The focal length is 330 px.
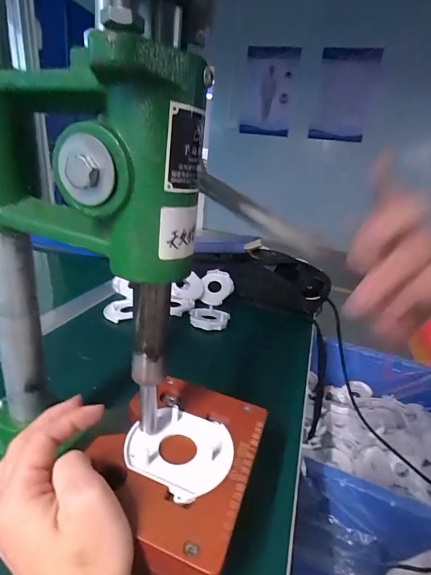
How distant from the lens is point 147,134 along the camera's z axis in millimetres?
133

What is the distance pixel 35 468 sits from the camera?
0.554ft

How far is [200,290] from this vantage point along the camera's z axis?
587 mm

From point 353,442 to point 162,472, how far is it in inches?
25.74

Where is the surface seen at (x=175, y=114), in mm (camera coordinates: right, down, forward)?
(-16, -70, 132)

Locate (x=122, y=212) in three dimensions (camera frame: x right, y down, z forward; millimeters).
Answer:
(-42, -34, 147)

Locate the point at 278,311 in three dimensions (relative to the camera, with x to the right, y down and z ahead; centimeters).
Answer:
(11.0, 4.2, 57.0)

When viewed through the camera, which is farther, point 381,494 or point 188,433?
point 381,494

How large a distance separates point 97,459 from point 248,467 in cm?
9.4

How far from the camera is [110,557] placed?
148 mm

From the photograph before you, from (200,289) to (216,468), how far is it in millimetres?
398

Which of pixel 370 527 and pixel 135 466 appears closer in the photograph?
pixel 135 466

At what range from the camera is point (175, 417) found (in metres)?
0.24

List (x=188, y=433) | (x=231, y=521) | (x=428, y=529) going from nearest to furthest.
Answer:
1. (x=231, y=521)
2. (x=188, y=433)
3. (x=428, y=529)

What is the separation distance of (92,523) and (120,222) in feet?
0.46

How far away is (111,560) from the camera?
0.15m

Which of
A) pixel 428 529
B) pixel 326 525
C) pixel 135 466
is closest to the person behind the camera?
pixel 135 466

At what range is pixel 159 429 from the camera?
0.767 feet

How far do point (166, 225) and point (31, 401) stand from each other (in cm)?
18.9

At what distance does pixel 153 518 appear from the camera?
0.564ft

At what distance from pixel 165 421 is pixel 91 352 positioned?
0.658 ft

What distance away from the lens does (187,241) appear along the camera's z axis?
0.531ft

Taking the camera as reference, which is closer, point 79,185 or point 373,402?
point 79,185
